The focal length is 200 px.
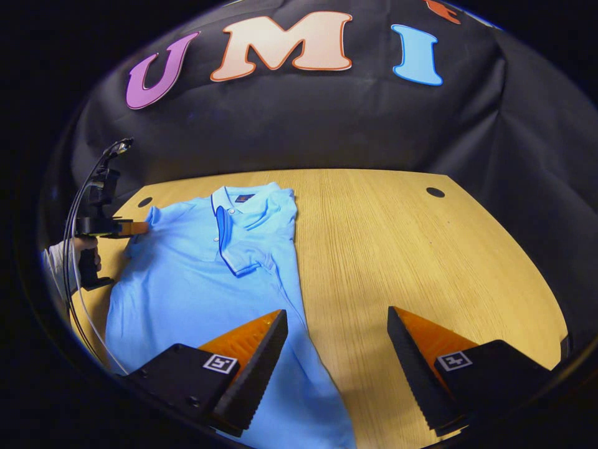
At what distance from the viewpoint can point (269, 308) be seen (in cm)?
22.4

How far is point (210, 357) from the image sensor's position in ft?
0.23

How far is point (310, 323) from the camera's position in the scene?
0.20 metres

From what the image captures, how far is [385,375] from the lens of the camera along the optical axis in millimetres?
136

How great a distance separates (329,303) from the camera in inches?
8.83

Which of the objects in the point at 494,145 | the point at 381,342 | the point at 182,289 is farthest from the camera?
the point at 494,145

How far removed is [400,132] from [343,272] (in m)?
0.47

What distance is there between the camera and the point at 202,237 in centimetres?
34.1

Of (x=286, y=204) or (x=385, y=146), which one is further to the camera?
(x=385, y=146)

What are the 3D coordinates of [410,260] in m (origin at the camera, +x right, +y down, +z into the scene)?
(0.167, 0.062, 0.263)

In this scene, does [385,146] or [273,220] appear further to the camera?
[385,146]

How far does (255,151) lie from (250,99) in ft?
0.57

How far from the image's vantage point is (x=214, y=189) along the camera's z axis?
500mm

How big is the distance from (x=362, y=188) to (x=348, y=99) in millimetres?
271

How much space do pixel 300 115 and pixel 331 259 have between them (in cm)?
40.8

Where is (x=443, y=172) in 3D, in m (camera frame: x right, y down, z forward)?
(0.476, -0.209, 0.520)

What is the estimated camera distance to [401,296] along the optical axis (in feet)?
0.71

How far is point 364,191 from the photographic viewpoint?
1.442 feet

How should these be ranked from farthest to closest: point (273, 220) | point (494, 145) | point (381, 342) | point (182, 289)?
point (494, 145), point (273, 220), point (182, 289), point (381, 342)

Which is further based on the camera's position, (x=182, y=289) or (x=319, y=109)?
(x=319, y=109)

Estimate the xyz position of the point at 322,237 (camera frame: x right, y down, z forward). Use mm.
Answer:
(38, 25, 322)

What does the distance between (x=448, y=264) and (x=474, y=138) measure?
556 millimetres

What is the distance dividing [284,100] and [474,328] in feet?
2.08
